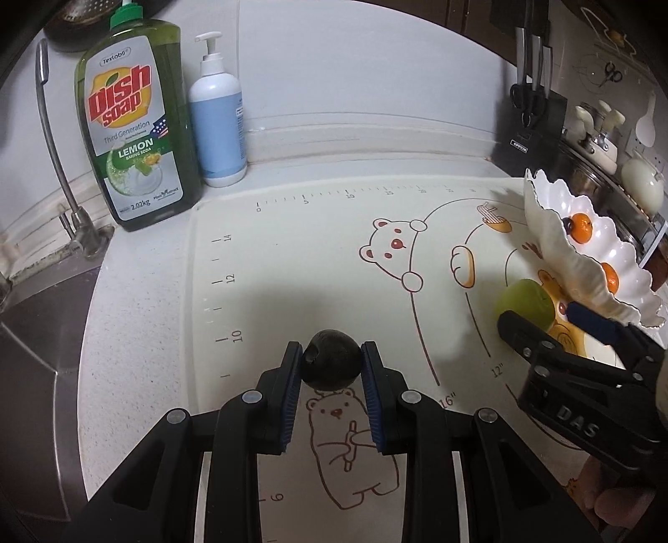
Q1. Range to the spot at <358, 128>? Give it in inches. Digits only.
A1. 13

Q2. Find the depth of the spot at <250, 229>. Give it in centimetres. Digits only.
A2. 22

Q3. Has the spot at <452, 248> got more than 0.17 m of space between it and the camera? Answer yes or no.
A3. yes

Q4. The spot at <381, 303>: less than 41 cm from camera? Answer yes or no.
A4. yes

